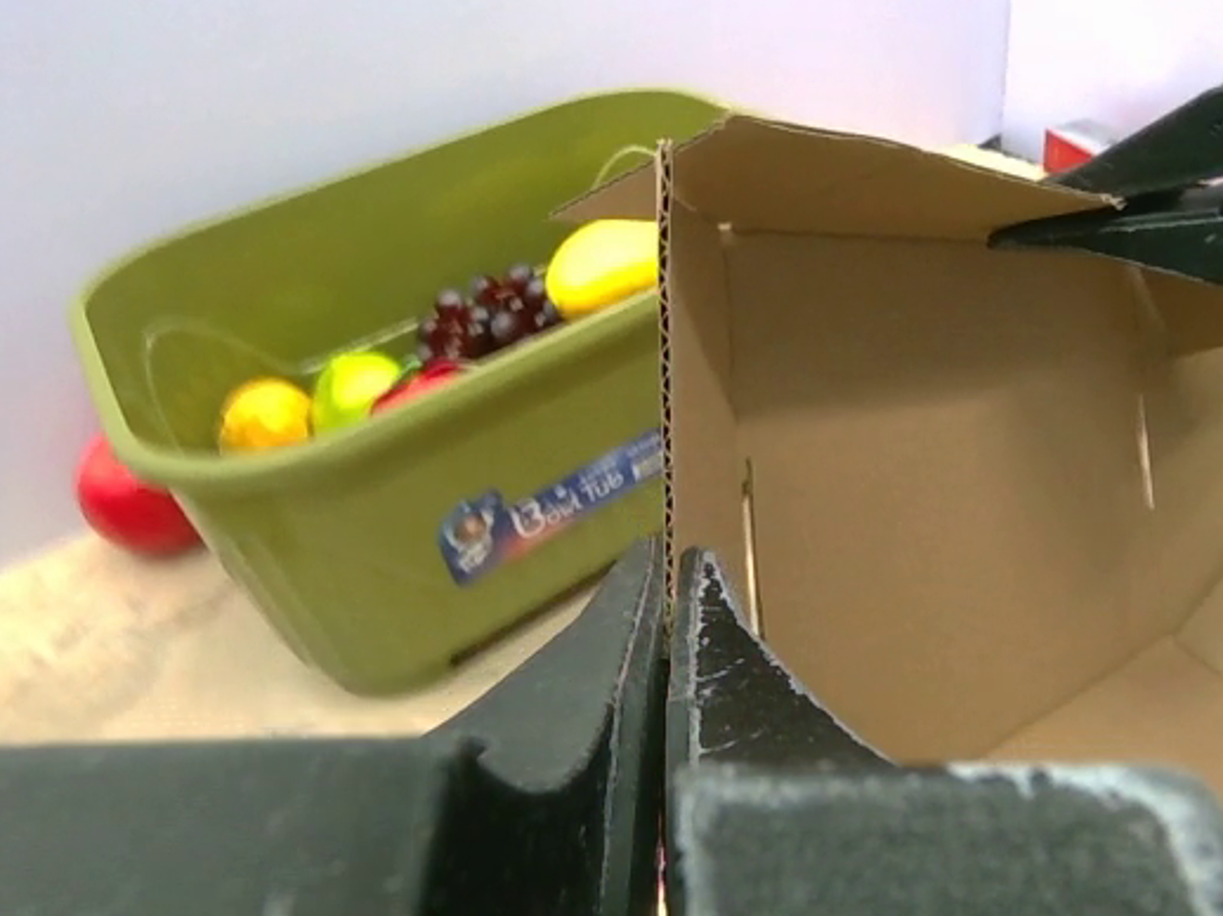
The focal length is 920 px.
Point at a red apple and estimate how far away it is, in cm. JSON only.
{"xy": [128, 513], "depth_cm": 51.2}
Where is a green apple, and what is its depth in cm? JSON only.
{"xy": [352, 378], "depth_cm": 51.4}
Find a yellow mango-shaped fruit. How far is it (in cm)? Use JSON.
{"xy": [605, 260], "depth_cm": 54.6}
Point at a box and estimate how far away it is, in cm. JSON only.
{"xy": [1040, 504], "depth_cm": 30.2}
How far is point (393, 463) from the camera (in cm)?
35.8
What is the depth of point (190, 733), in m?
0.44
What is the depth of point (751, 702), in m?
0.09
